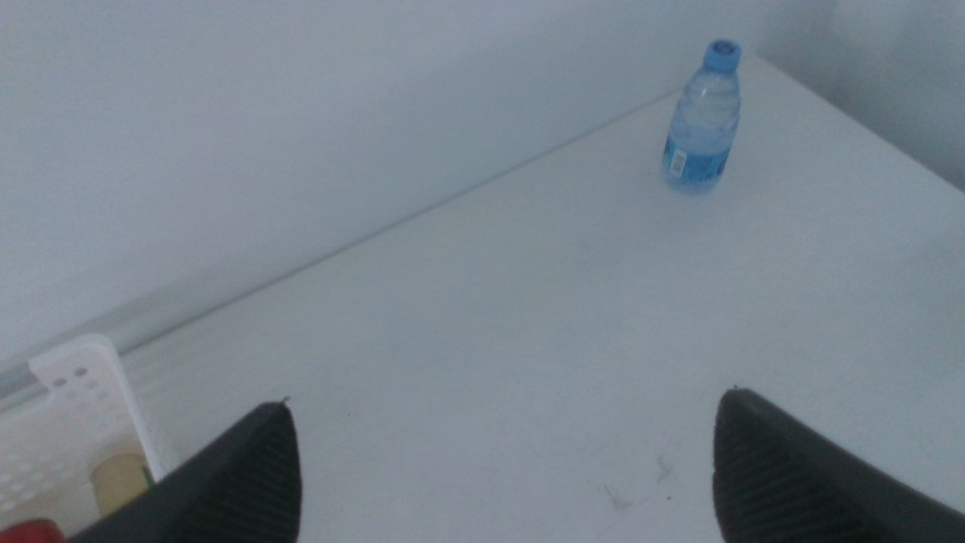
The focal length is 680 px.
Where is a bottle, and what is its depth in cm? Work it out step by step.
Position in the image: (701, 116)
Opposite edges: (687, 184), (728, 41)
Size in the image = sqrt((728 - 687)^2 + (184 - 41)^2) = 149 px
True size ≈ 15.4 cm
Distance = focal length * true size / size in the image = 680 * 15.4 / 149 = 70.3 cm
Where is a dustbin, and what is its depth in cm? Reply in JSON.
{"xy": [83, 415], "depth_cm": 52.8}
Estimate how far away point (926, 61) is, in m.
0.870
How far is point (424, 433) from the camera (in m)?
0.592
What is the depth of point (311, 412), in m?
0.610
